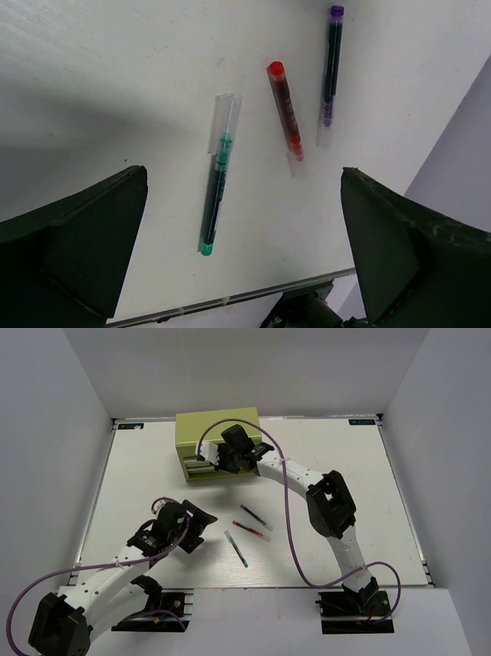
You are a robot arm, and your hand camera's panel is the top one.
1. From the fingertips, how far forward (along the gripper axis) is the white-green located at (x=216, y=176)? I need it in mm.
approximately 54 millimeters
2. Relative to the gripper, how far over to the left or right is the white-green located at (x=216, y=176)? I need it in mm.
22 millimeters left
